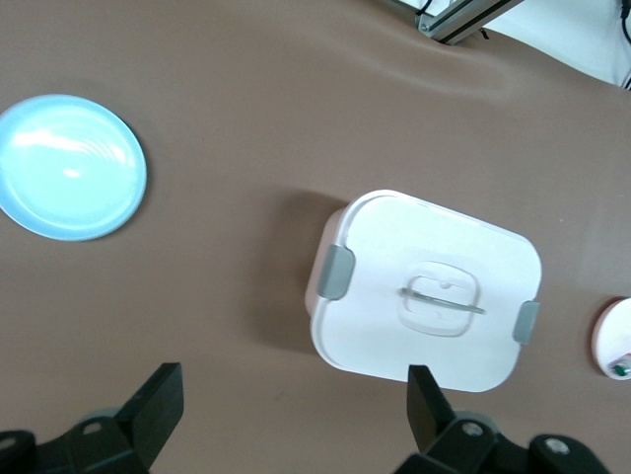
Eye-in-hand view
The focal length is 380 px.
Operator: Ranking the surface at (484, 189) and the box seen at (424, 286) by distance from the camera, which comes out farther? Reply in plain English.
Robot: The surface at (484, 189), I'd say.
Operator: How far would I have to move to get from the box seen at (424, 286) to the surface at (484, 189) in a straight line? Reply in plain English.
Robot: 29.8 cm
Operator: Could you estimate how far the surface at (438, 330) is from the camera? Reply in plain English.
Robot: 51.9 cm, roughly.
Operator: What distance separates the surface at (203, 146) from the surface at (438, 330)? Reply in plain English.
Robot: The distance is about 42.0 cm.
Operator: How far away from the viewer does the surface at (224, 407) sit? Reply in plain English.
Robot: Somewhere near 60.3 cm.
